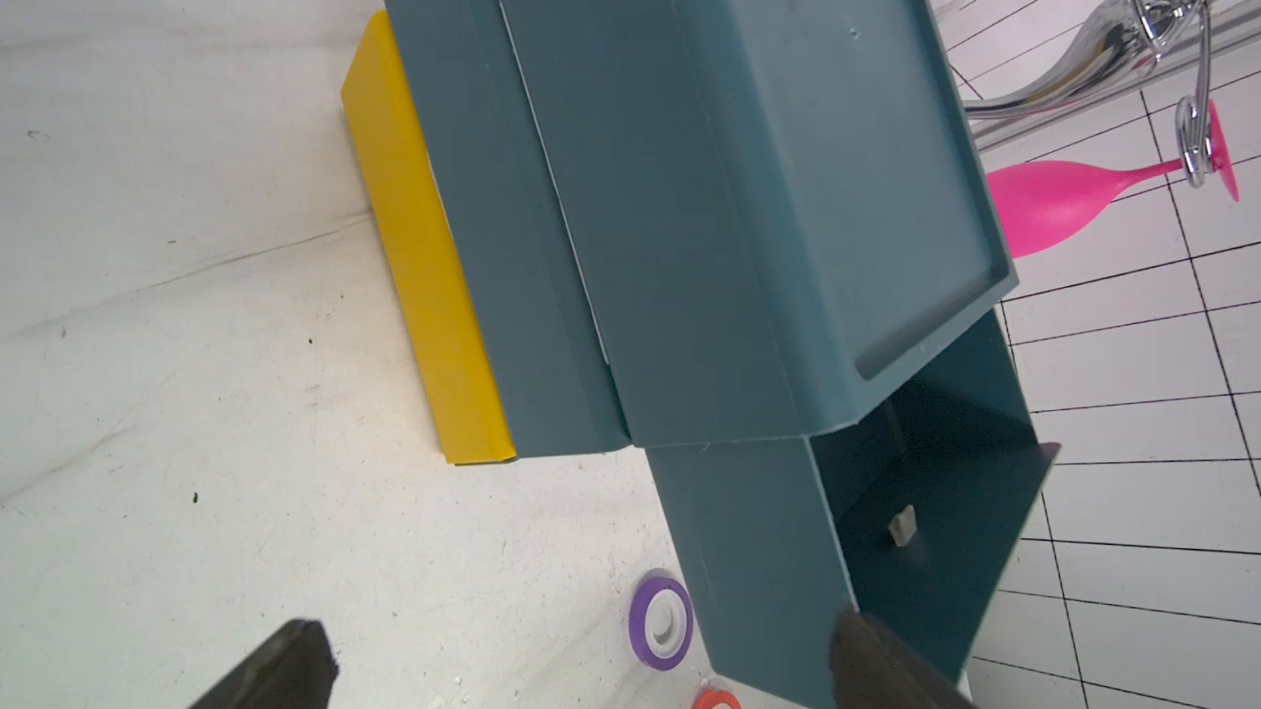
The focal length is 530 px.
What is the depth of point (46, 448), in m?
0.20
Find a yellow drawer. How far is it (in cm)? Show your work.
Location: (428, 254)
Edges: (360, 44), (482, 463)
Apparent size = √((482 - 360)² + (463 - 44)²) = 436 px
True size ≈ 19.7 cm
Depth = focal length × true size / apparent size = 530 × 19.7 / 436 = 23.9 cm
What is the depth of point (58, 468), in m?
0.20
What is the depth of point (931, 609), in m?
0.17
